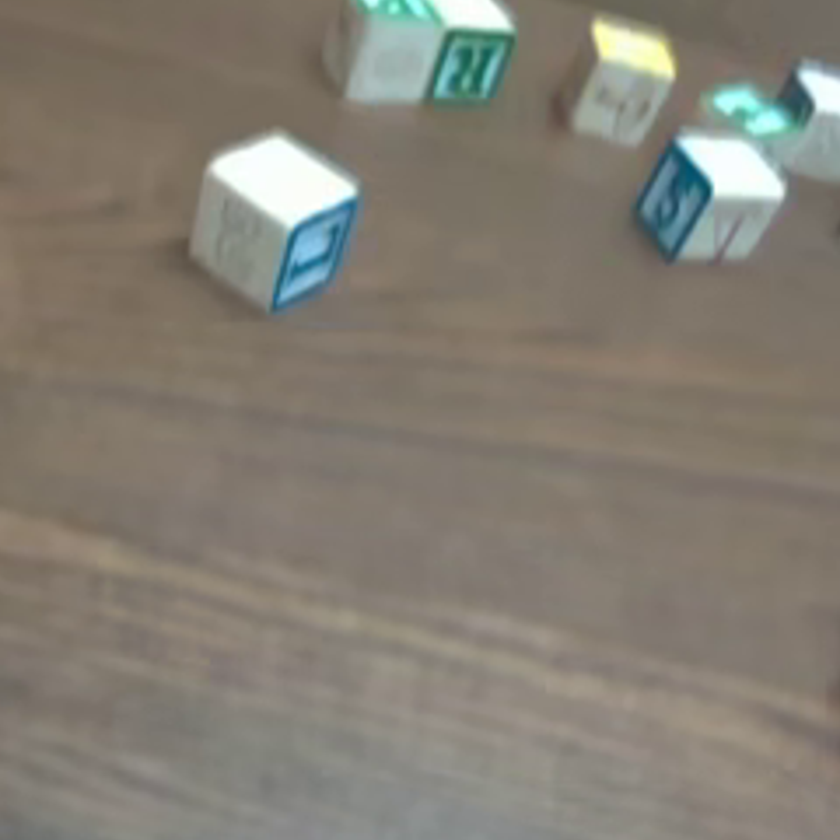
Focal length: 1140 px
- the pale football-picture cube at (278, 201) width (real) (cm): 4.5
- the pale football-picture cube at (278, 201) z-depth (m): 0.290
